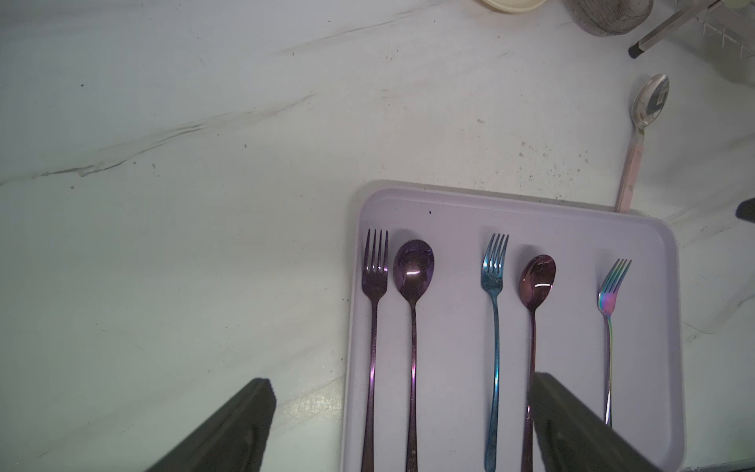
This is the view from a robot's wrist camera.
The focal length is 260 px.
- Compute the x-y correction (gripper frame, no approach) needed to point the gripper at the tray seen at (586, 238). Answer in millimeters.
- 236 mm right, 54 mm down
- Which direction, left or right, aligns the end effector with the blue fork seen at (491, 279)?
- right
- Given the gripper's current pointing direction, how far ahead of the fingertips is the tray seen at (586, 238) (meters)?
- 0.209 m
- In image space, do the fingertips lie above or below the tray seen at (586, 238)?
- below
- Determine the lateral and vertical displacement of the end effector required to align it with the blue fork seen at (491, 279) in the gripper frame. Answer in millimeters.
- 111 mm right, 71 mm down
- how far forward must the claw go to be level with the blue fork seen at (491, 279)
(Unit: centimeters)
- 15.8 cm
